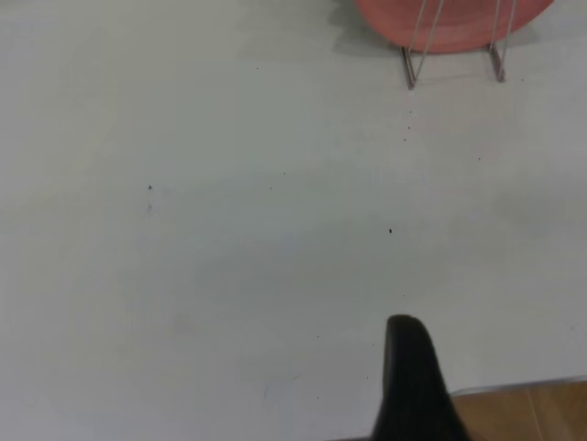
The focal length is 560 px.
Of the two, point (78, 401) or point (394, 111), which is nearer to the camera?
point (78, 401)

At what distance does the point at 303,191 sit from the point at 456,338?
0.577 feet

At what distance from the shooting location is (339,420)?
0.41m

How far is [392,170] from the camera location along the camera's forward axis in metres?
0.50

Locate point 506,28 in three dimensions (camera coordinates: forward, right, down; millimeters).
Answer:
(534, 195, -187)

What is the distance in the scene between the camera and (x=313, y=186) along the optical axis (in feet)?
1.62

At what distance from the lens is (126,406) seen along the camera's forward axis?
16.49 inches

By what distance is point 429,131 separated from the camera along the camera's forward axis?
1.681ft

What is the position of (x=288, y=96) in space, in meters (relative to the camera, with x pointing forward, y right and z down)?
(0.540, -0.011, -0.125)

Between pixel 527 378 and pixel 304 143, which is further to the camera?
pixel 304 143

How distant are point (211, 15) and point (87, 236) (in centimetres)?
27.0

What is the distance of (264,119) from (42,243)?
22.4 cm

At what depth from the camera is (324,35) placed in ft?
1.88

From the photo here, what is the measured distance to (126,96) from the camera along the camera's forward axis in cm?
55.2

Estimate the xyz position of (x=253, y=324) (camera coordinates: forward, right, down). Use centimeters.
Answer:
(44.1, -3.6, 7.7)

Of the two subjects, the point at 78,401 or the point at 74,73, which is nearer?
the point at 78,401

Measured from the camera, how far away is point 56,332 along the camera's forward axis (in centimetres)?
44.8

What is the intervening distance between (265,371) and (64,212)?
229 millimetres

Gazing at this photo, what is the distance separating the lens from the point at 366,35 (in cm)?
56.9

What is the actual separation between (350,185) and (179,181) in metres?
0.15

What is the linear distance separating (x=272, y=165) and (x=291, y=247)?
0.274 feet
